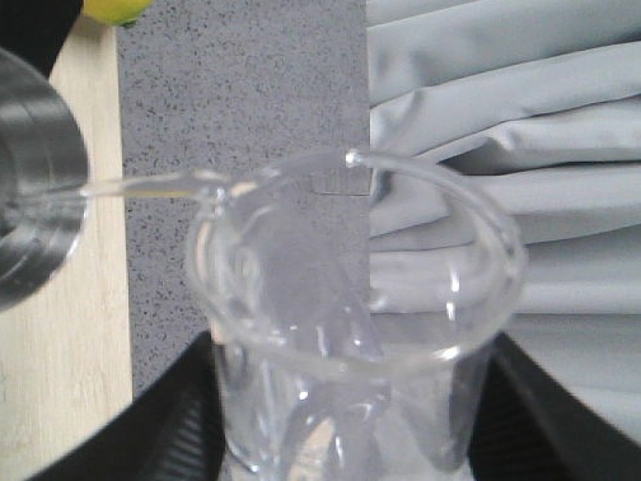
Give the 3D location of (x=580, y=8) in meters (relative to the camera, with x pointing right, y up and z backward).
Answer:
(0.216, 0.193, -0.501)

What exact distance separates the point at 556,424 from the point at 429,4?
0.556 m

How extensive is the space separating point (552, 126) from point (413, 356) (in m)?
0.477

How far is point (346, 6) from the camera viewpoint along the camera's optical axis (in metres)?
0.570

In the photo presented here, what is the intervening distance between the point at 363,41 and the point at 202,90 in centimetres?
25.1

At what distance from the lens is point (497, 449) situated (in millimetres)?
98

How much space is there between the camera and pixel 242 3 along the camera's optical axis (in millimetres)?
436

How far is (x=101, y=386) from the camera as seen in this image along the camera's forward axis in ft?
1.035

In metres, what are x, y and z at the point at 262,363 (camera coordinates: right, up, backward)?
(-0.007, -0.014, -0.075)

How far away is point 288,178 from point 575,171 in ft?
1.405

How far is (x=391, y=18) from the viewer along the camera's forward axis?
598mm

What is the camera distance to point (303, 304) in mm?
113

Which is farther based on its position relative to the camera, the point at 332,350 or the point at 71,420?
the point at 71,420

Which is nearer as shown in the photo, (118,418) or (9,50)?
(118,418)

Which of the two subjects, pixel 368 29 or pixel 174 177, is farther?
pixel 368 29

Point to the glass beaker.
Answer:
(356, 353)

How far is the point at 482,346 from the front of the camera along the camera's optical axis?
0.345 feet

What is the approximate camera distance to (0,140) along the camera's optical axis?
12.2cm
